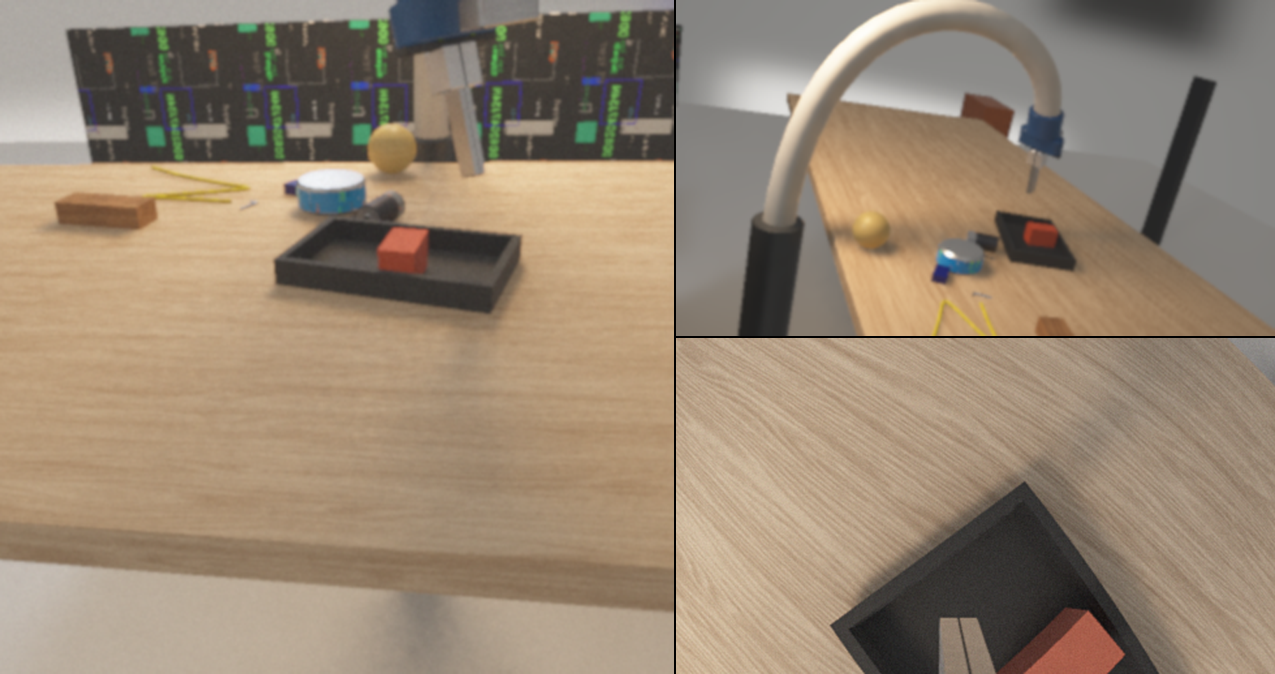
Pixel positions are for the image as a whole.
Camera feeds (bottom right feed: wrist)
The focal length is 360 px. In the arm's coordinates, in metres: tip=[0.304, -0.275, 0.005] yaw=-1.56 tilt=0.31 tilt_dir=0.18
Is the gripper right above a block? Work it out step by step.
Block: pixel (1057, 667)
Where the gripper would land: (952, 621)
Gap right in the image ≈ 0.052 m
Gap up in the image ≈ -0.022 m
Image right, in the arm's axes = (cos(yaw), sin(yaw)) = (cos(-1.56), sin(-1.56)) = (0.011, -1.000)
Image up, in the arm's axes = (-sin(yaw), cos(yaw)) = (1.000, 0.011)
Move = gap right × image right + gap up × image up = 0.052 × (0.011, -1.000) + (-0.022) × (1.000, 0.011) = (-0.021, -0.052) m
Goal = tip + move = (0.304, -0.275) + (-0.021, -0.052) = (0.283, -0.327) m
Length of the move = √((-0.021)² + (-0.052)²) = 0.056 m
Lined up (within 0.02 m)? 0.056 ≥ 0.02, so no
